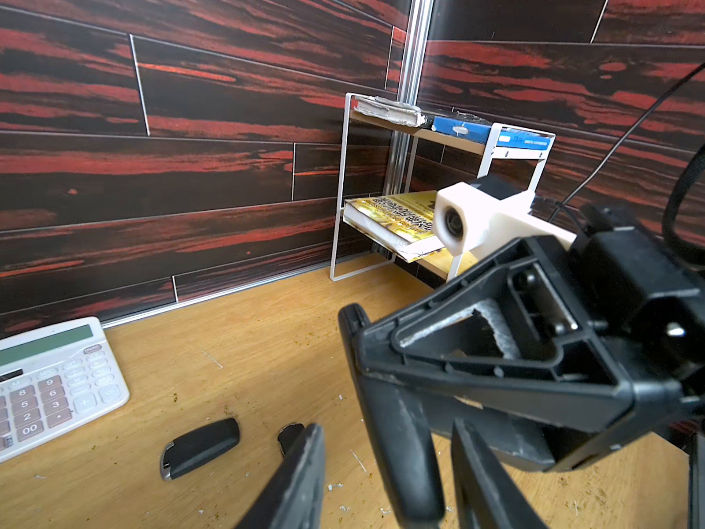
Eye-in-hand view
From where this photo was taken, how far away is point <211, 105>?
49.2 centimeters
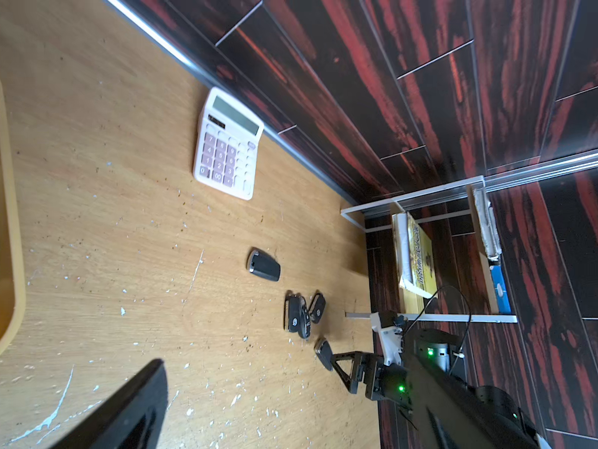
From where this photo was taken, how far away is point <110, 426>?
6.6 centimeters
